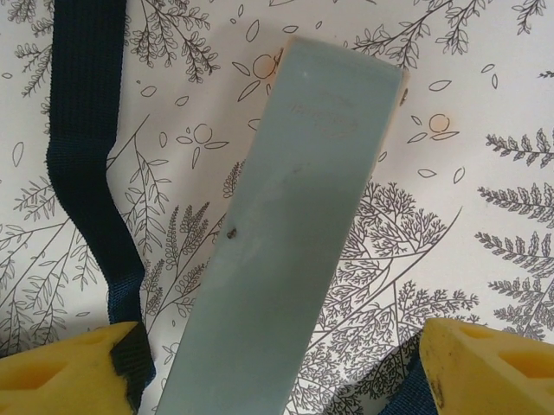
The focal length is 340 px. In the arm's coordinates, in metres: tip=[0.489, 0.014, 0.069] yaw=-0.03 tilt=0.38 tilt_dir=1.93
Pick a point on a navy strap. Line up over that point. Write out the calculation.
Navy strap: pixel (87, 173)
Where the gripper would land: (283, 335)
Gap right in the picture ≈ -0.088 m
Gap up in the picture ≈ 0.046 m
Picture right, in the arm's axes = (cos(yaw), sin(yaw)) = (cos(-0.03), sin(-0.03)) = (1.000, -0.030)
Picture up, in the arm's axes = (-sin(yaw), cos(yaw)) = (0.030, 1.000)
Move = gap right * picture right + gap up * picture up = -0.088 * (1.000, -0.030) + 0.046 * (0.030, 1.000) = (-0.087, 0.049) m
New position = tip + move = (0.489, 0.014) + (-0.087, 0.049) = (0.402, 0.063) m
Distance to move = sqrt((-0.087)^2 + 0.049^2) = 0.100 m
Lined up before the move (within 0.02 m)? 0.100 >= 0.02, so no
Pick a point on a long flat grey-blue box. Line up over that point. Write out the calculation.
Long flat grey-blue box: pixel (286, 234)
Where the gripper would land: (283, 335)
Gap right in the picture ≈ 0.001 m
Gap up in the picture ≈ 0.029 m
Picture right, in the arm's axes = (cos(yaw), sin(yaw)) = (cos(-0.03), sin(-0.03)) = (1.000, -0.030)
Picture up, in the arm's axes = (-sin(yaw), cos(yaw)) = (0.030, 1.000)
Move = gap right * picture right + gap up * picture up = 0.001 * (1.000, -0.030) + 0.029 * (0.030, 1.000) = (0.002, 0.029) m
New position = tip + move = (0.489, 0.014) + (0.002, 0.029) = (0.491, 0.043) m
Distance to move = sqrt(0.002^2 + 0.029^2) = 0.029 m
Lined up before the move (within 0.02 m)? 0.029 >= 0.02, so no
